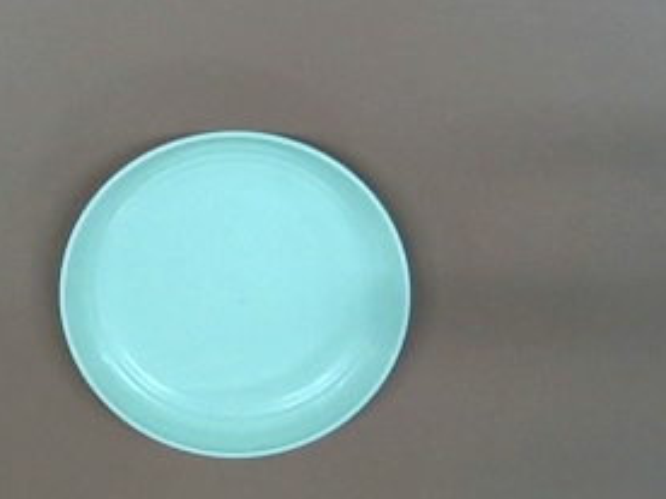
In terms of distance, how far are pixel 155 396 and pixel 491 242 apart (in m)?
0.22

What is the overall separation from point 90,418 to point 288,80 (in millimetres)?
240

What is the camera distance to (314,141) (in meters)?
0.53

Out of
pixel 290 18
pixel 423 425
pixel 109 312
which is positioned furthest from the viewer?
pixel 423 425

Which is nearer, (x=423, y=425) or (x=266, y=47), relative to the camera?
(x=266, y=47)

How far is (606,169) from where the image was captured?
0.54m

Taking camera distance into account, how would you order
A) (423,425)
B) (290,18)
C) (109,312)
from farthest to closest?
(423,425)
(109,312)
(290,18)

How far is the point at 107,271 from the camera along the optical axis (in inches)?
20.92

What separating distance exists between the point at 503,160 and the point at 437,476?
205mm

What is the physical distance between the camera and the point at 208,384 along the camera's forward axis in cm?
56.2

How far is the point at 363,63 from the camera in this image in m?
0.51

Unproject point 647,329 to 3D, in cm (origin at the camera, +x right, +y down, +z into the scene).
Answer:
(18.9, 4.8, 57.6)

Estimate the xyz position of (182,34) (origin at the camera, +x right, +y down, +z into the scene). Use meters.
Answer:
(-0.082, -0.117, 0.501)

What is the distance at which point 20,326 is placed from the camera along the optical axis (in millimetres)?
546

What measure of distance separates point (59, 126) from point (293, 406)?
21.4cm

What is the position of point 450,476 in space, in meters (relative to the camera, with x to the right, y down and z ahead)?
(0.073, 0.143, 0.598)

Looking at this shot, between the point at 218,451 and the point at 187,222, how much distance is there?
14.1cm

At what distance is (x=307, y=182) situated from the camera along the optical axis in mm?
525

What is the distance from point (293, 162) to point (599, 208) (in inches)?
7.10

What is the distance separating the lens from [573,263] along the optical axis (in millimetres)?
560

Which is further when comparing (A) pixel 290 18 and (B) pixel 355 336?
(B) pixel 355 336

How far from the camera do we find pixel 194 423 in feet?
1.84
